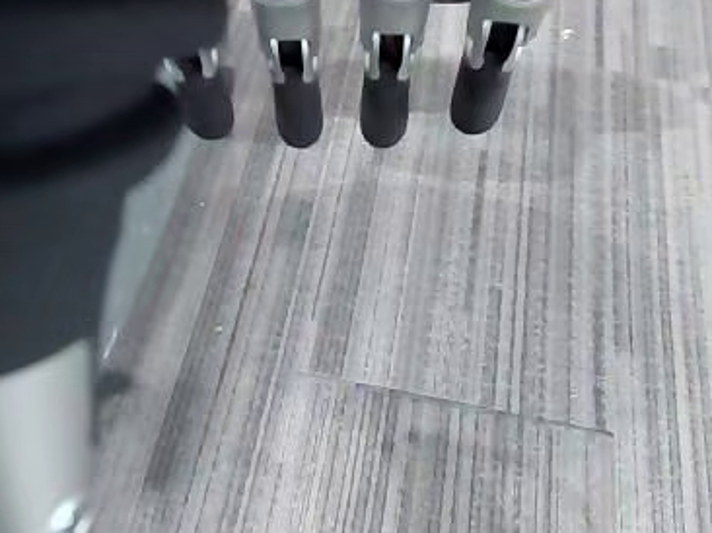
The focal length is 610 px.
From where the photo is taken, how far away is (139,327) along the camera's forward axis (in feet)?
1.94

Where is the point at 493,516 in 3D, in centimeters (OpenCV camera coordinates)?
(11.8, 21.5, 52.1)

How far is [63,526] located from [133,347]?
458 mm

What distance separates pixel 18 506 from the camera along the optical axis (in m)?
0.13

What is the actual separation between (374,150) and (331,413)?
299mm

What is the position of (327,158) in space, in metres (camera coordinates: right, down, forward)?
(-0.031, -0.121, 0.681)

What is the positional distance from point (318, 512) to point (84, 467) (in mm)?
417

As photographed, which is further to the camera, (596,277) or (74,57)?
(596,277)

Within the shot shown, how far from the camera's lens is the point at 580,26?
79.3 centimetres

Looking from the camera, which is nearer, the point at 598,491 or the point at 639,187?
the point at 598,491

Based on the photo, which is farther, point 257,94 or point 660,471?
point 257,94

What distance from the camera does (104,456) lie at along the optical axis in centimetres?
53.8

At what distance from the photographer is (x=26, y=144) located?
0.215ft

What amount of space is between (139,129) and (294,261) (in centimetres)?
55.0

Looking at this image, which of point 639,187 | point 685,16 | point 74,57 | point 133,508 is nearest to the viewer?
point 74,57

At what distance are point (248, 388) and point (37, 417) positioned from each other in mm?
463

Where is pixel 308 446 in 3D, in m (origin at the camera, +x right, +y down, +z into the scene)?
(-0.042, 0.160, 0.543)

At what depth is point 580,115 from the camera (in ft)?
2.37

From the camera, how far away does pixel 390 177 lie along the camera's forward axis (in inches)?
26.40

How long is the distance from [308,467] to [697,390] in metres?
0.38

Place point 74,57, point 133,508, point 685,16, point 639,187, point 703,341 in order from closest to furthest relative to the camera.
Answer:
point 74,57
point 133,508
point 703,341
point 639,187
point 685,16

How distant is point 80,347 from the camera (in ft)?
0.35

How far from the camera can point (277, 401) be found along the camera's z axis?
0.56m
